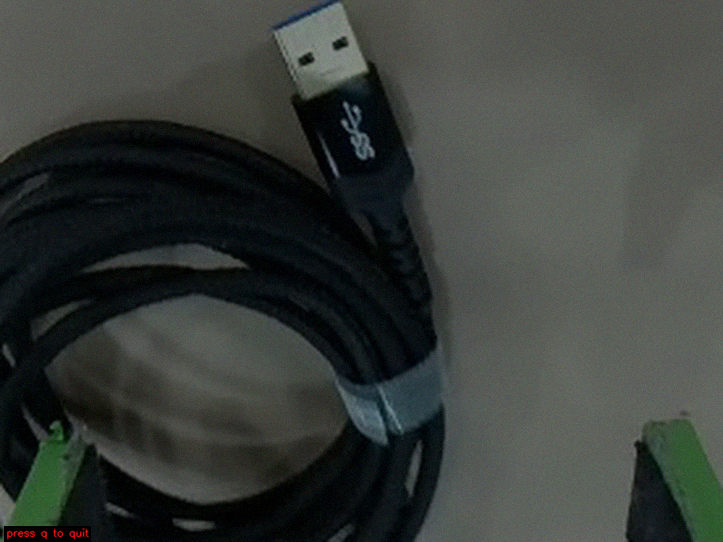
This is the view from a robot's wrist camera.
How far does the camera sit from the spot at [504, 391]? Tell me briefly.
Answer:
About 19.1 cm.
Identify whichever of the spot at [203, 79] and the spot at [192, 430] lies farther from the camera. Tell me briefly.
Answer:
Farther: the spot at [192, 430]
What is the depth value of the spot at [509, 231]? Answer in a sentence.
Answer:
The camera is 17.0 cm from the spot at [509, 231].
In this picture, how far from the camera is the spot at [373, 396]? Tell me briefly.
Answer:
Depth: 16.4 cm.
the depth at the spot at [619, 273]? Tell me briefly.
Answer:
About 17.4 cm from the camera.
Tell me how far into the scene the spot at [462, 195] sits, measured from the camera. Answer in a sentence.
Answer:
The depth is 16.6 cm.
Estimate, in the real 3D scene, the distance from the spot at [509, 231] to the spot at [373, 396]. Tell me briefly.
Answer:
3.8 cm
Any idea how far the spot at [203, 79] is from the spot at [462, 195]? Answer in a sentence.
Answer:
They're about 4.9 cm apart.
